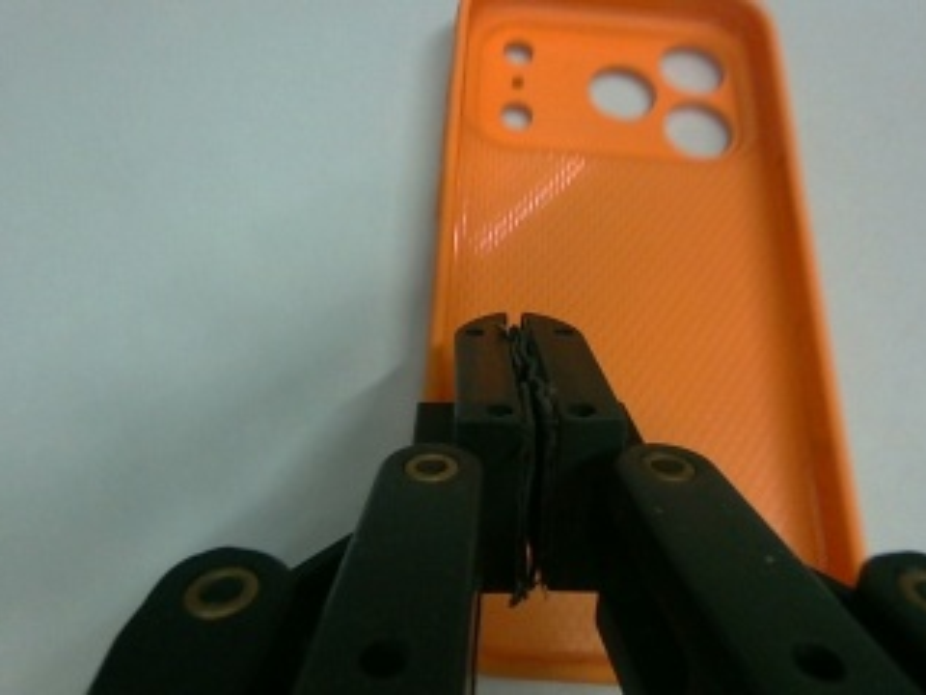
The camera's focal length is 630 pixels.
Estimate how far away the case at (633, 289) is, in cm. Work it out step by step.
True size ≈ 7.8 cm
Endpoints: (438, 289), (814, 289)
Size in the image = 814 - 438 = 376 px
Distance = focal length · true size / size in the image = 630 · 7.8 / 376 = 13.1 cm
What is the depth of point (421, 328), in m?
0.13
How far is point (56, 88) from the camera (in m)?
0.15
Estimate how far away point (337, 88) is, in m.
0.15
